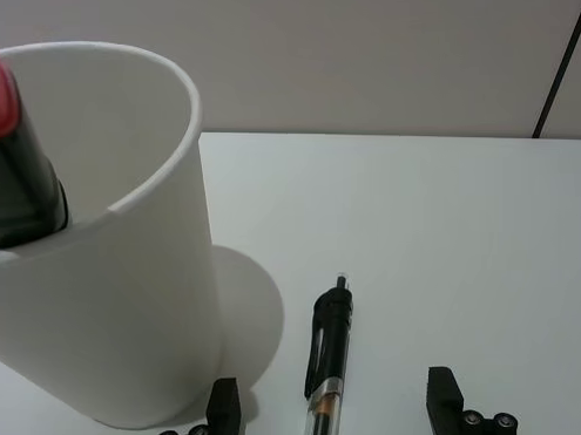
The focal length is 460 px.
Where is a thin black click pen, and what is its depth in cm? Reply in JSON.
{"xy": [328, 381], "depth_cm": 17.1}
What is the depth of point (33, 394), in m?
0.183
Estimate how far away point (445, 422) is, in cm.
14.7
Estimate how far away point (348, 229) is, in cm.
24.1
